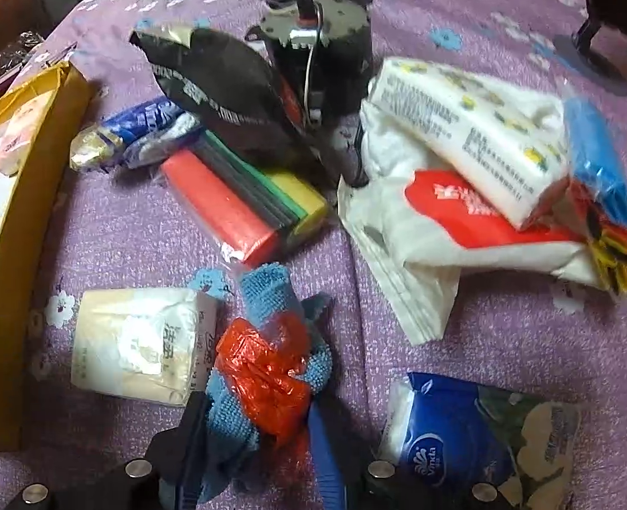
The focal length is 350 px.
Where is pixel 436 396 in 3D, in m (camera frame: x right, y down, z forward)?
(0.042, 0.044, 0.104)

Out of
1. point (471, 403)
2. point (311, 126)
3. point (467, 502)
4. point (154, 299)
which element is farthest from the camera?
point (311, 126)

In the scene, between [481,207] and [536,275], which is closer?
[481,207]

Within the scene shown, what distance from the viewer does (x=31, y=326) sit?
159 millimetres

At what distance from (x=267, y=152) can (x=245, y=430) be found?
105 mm

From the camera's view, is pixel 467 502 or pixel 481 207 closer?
pixel 467 502

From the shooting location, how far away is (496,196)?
10.3 cm

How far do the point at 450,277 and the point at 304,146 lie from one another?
0.071 meters

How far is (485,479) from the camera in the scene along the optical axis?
8.7 centimetres

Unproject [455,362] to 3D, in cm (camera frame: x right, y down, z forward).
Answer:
(5.9, 4.0, 12.9)

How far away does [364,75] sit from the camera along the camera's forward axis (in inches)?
6.89

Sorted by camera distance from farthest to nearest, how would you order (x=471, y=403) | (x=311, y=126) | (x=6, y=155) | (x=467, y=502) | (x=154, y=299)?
(x=6, y=155) > (x=311, y=126) > (x=154, y=299) > (x=471, y=403) > (x=467, y=502)

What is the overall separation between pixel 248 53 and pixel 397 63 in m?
0.056

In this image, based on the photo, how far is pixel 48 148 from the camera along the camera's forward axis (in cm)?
19.1

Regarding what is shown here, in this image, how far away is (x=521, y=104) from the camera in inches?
5.64

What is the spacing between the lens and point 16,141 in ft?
0.675

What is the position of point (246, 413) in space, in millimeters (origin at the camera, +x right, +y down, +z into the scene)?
(-21, 50, 103)

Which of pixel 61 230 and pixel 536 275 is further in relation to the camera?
pixel 61 230

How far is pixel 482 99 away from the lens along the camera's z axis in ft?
0.354

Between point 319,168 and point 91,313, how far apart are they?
12.1 centimetres

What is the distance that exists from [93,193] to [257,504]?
20.7 cm

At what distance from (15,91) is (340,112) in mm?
320

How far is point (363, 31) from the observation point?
0.151m
